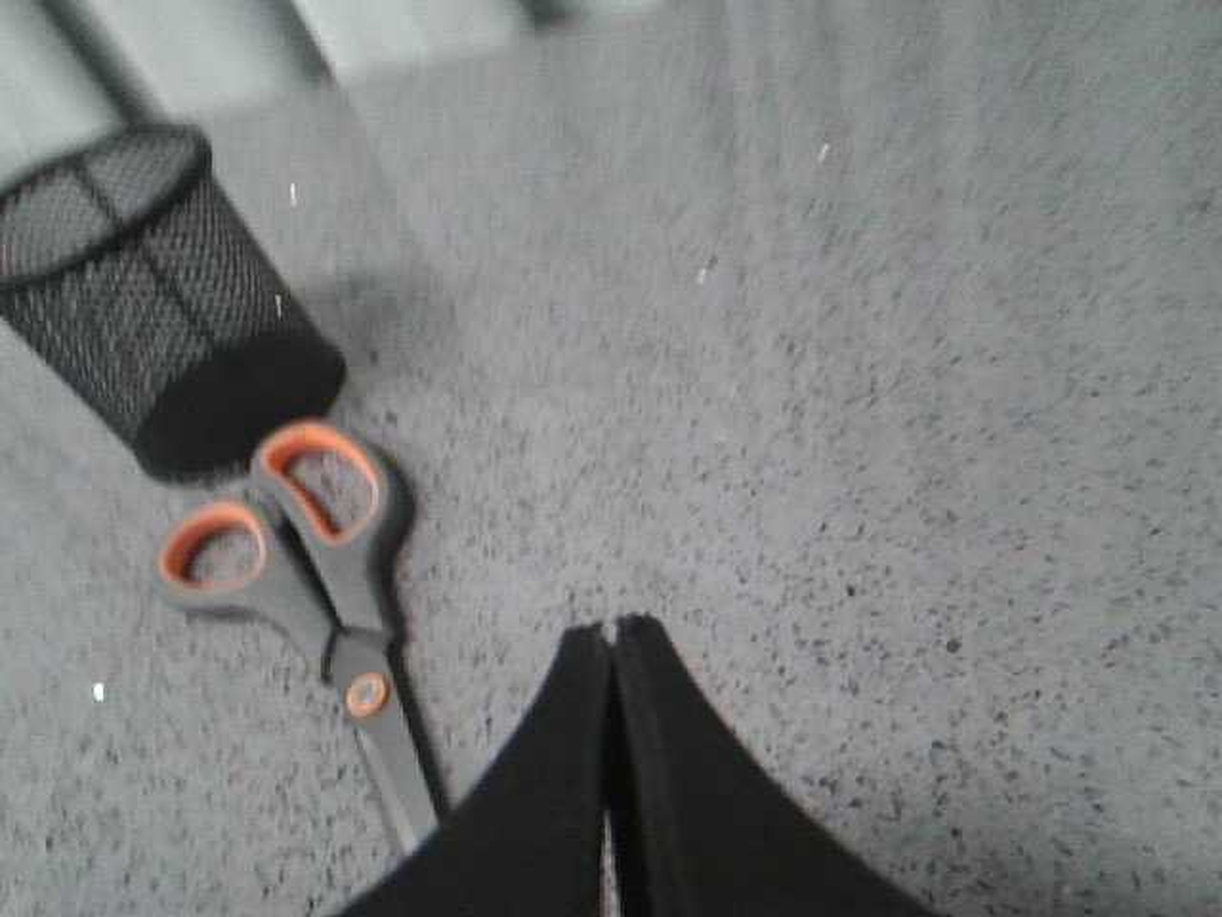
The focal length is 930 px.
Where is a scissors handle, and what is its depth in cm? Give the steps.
Location: (350, 554)
Edges: (306, 551), (405, 490)
Apparent size = sqrt((405 - 306)^2 + (551 - 490)^2) = 116 px
Actual size: about 3.5 cm
Distance = focal length * actual size / apparent size = 930 * 3.5 / 116 = 28.1 cm
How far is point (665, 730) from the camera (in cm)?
8.5
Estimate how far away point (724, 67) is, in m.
0.452
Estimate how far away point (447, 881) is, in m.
0.064
